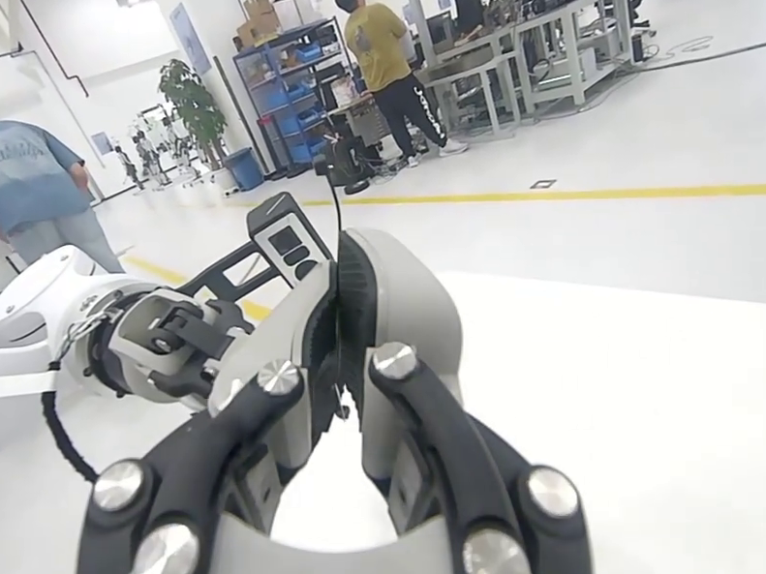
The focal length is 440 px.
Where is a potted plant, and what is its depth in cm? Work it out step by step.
Pixel: (179, 86)
Edge pixels: (165, 64), (223, 147)
Apparent size = √((223 − 165)² + (147 − 64)²) = 101 px
Actual size ≈ 119.2 cm
Distance from the camera = focal length × actual size ÷ apparent size = 440 × 119.2 ÷ 101 = 519.3 cm
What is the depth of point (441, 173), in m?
3.55
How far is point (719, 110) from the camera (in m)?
2.58
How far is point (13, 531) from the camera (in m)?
1.68
